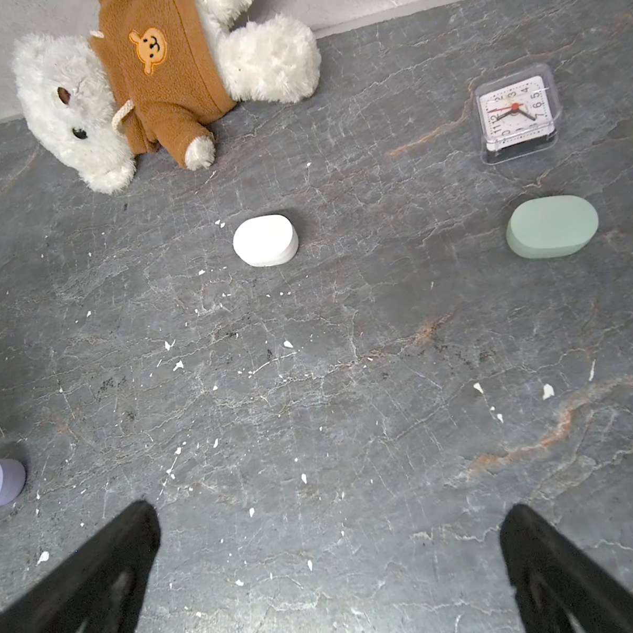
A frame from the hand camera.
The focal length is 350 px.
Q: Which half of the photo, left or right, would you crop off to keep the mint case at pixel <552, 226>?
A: left
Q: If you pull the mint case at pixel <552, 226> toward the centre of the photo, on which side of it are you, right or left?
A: left
